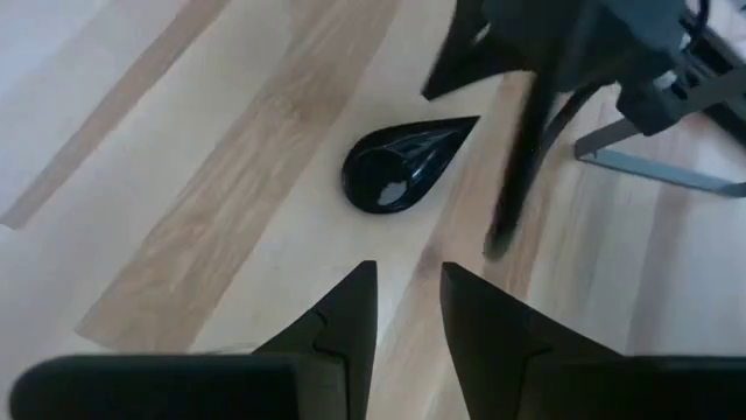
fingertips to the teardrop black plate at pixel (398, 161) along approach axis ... 0.123 meters
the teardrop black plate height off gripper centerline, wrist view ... Up by 0.006 meters
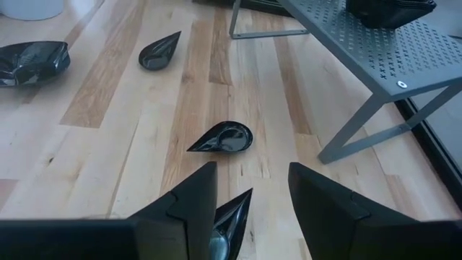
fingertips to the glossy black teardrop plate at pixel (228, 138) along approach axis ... 0.183 meters
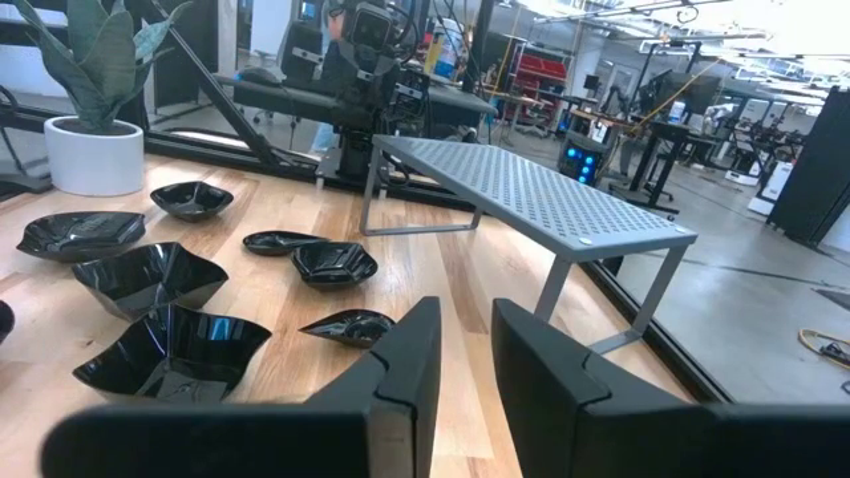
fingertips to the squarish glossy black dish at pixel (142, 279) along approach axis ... 0.229 meters
